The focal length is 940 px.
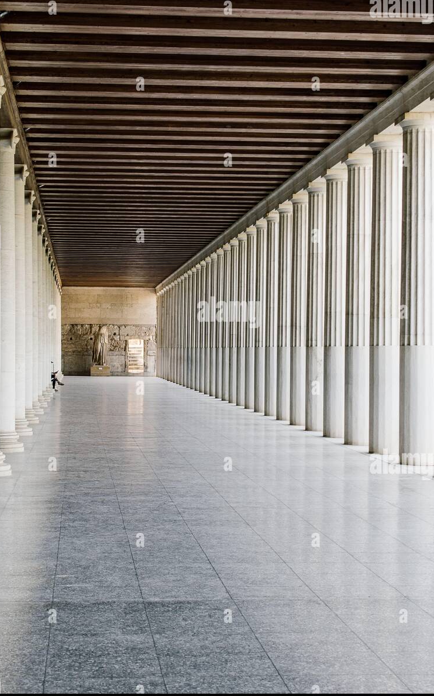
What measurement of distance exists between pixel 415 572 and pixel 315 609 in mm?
1707

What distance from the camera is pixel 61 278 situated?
7105 cm

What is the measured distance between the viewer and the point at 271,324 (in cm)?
3394

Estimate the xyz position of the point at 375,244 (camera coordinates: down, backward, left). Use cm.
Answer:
(-221, -2008, -339)

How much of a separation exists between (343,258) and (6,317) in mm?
9546

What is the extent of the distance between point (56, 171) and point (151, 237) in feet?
52.1

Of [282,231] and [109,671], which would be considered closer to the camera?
[109,671]

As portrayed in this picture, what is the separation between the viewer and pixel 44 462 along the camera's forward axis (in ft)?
55.1

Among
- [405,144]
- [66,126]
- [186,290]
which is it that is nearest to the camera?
[405,144]

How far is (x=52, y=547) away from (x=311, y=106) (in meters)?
12.9

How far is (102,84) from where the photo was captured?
18423mm

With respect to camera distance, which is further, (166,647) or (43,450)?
(43,450)

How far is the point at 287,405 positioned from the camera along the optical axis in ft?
98.3

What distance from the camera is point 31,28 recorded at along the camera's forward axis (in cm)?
1492

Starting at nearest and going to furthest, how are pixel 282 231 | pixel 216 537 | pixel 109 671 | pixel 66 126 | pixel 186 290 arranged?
pixel 109 671, pixel 216 537, pixel 66 126, pixel 282 231, pixel 186 290

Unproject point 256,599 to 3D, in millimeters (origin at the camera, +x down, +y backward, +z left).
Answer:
(2033, -7620, -320)

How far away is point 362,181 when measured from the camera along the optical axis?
22237 mm

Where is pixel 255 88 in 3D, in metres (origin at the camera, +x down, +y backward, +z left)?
(-5.15, -18.57, -0.76)

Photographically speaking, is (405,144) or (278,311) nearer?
(405,144)

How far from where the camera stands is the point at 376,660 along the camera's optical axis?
20.0 ft

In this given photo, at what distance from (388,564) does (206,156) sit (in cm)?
1722

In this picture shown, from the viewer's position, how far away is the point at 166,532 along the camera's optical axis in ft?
34.0

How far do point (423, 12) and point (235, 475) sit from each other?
7.76m
